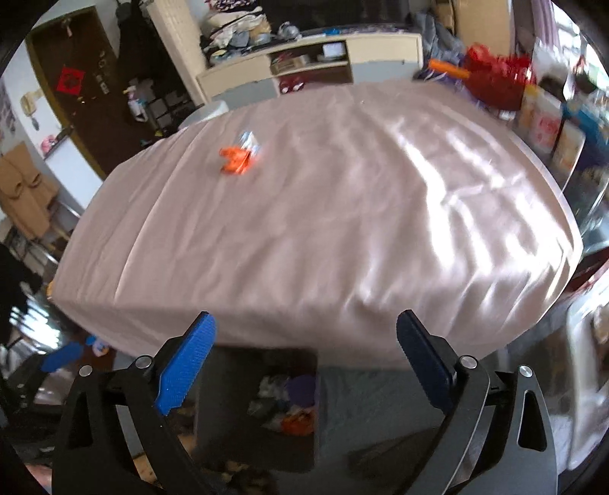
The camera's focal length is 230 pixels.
How far back from the lens is pixel (378, 182)?
9.6 inches

Is the separation between pixel (320, 328) and the camera under 18 inches?
yes

Find the depth of pixel (272, 64).
46.0 inches

From where this photo was taken, how far away is pixel (321, 156)?
11.6 inches

Estimate the camera's range to pixel (312, 173).
10.9 inches

How far is it from pixel (312, 173) over to pixel (201, 158)?
9.6 inches

Pixel (371, 96) closer than 37 inches to the lens?
yes

How much distance separates the camera from pixel (201, 158)?
15.2 inches

